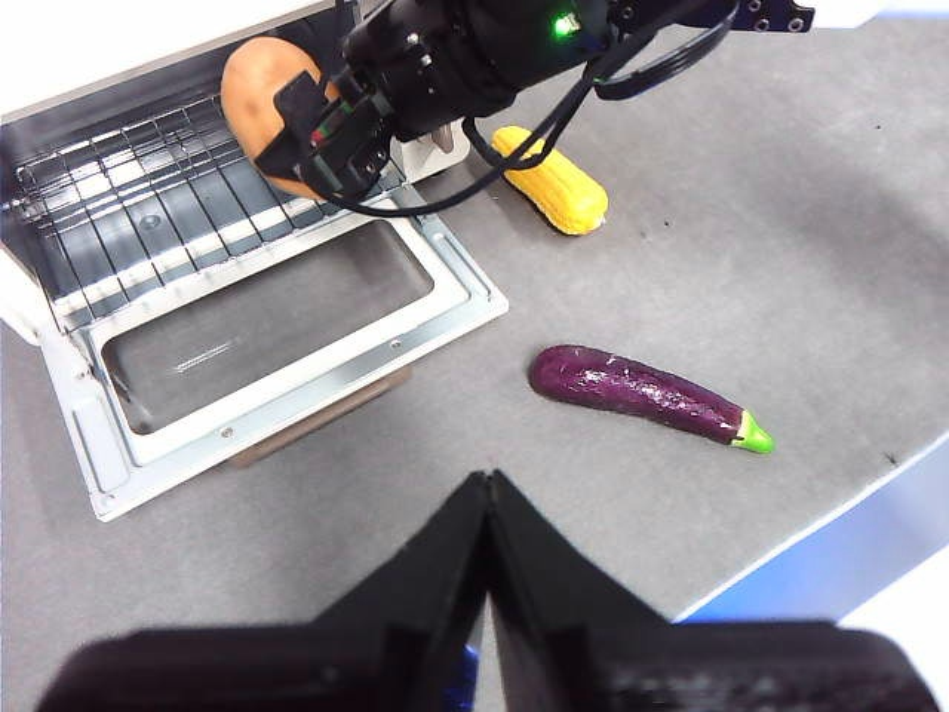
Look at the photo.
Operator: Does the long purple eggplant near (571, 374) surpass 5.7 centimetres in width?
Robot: no
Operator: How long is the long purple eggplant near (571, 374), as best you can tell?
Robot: 16 centimetres
